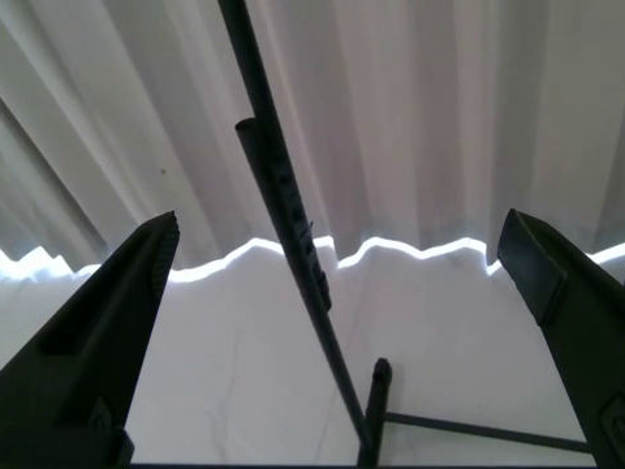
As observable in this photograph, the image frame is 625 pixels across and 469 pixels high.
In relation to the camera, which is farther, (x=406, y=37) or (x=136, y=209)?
(x=136, y=209)

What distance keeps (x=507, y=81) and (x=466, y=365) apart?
599 mm

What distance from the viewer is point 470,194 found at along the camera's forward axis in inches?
40.81

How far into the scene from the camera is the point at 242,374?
102.8cm

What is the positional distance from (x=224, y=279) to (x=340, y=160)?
50.5cm

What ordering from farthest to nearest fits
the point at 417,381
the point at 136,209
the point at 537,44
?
the point at 136,209 > the point at 417,381 > the point at 537,44

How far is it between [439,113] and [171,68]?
61.0 cm

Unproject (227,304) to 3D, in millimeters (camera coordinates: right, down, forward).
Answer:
(-242, 198, 1200)

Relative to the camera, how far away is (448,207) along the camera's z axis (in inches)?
42.72

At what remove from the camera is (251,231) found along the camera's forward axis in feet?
4.272

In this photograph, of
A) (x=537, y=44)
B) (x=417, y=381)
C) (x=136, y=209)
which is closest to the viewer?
(x=537, y=44)

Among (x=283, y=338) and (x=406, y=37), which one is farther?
(x=283, y=338)

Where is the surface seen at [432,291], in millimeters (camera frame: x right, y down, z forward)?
(307, 145, 1092)

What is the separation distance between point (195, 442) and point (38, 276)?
92.2 centimetres

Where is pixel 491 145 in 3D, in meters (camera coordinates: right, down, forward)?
(0.386, -0.193, 0.922)

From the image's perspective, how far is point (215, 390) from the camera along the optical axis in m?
1.016

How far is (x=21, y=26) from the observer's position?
2.939 ft

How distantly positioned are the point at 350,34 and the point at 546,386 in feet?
2.678

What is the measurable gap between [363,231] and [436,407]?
503 mm

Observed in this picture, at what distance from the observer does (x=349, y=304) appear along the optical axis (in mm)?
1121

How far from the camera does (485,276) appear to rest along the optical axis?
3.560 ft

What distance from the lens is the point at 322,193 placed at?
44.12 inches

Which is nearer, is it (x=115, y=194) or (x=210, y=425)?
(x=210, y=425)
